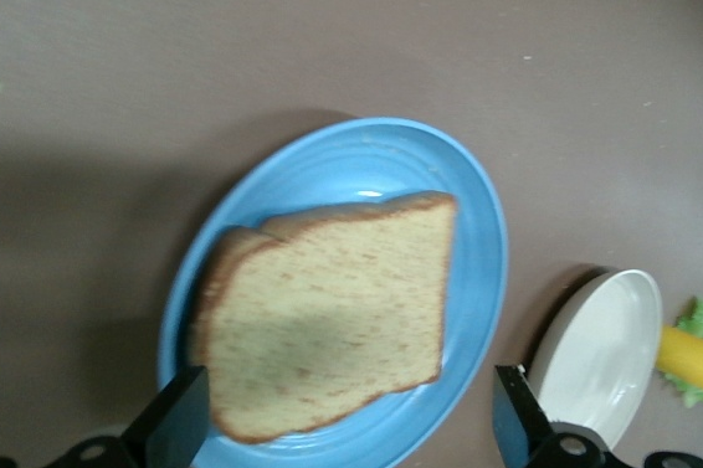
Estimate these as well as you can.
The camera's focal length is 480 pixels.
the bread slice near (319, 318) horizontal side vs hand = left
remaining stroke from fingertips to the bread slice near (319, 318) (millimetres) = 66
